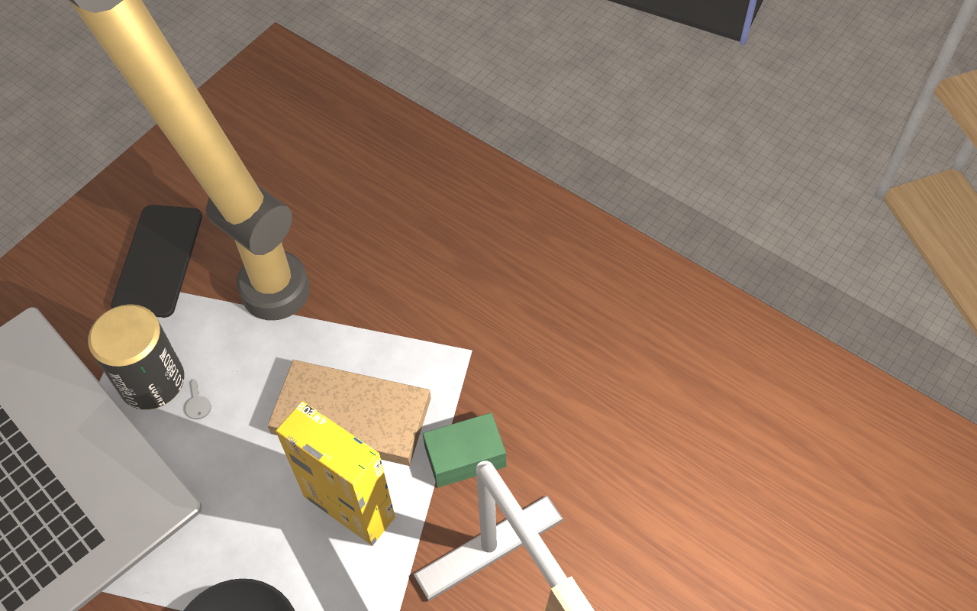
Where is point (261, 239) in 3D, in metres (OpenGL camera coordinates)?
(-0.236, 0.069, -1.147)

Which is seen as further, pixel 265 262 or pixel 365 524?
pixel 265 262

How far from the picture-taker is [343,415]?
1187 millimetres

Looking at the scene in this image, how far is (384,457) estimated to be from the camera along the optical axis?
1175 millimetres

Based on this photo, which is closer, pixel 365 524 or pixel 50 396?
pixel 365 524

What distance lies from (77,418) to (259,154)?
407 millimetres

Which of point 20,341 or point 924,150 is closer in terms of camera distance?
point 20,341

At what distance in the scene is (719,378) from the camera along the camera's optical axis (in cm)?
122.9

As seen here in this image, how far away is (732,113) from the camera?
7.789ft

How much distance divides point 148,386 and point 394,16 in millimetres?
1568

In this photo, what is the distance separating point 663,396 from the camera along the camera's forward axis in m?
1.218

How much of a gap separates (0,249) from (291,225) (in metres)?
1.148

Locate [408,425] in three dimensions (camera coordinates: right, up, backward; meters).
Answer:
(-0.085, -0.129, -1.179)

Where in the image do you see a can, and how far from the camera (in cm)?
[137,357], 113.0 cm

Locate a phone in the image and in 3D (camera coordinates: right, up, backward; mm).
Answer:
(158,259), at (-394, 55, -1315)

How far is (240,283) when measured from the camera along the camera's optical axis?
4.143ft

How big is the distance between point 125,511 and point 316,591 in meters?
0.220

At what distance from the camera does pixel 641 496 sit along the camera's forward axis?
1159 millimetres

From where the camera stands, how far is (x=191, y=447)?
119.5 cm
